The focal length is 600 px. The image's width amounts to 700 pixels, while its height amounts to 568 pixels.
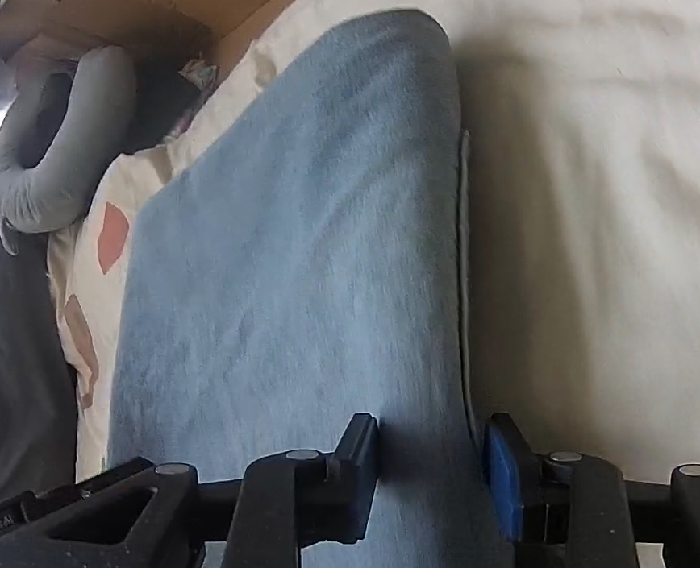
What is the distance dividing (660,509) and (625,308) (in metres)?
0.096

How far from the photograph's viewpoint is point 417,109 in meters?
0.179

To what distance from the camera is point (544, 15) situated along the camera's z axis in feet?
0.732

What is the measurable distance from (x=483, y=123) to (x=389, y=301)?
0.114 m

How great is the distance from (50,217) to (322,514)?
0.760 m

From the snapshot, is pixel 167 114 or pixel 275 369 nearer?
pixel 275 369

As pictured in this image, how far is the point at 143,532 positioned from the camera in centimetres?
7.2

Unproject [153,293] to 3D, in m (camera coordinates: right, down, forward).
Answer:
(-0.103, 0.005, 0.302)

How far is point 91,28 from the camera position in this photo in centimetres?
71.3

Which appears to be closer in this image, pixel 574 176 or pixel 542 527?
pixel 542 527

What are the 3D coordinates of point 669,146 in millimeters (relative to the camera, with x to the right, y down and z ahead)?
(97, -43, 162)

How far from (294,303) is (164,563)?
0.455 ft

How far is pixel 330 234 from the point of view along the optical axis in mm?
195

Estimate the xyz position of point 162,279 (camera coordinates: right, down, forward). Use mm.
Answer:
(-96, -2, 297)

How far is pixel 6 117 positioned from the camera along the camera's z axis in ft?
2.660

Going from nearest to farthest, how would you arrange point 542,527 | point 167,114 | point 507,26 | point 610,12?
point 542,527 → point 610,12 → point 507,26 → point 167,114

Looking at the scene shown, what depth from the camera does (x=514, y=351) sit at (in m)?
0.197

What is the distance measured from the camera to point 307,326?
19.6 cm

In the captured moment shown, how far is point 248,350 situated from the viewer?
22.4 cm

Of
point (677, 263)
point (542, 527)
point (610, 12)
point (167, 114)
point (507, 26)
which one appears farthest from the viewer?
point (167, 114)

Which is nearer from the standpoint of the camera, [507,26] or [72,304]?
[507,26]

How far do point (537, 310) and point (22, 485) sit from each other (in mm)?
863

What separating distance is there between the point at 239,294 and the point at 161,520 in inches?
6.48
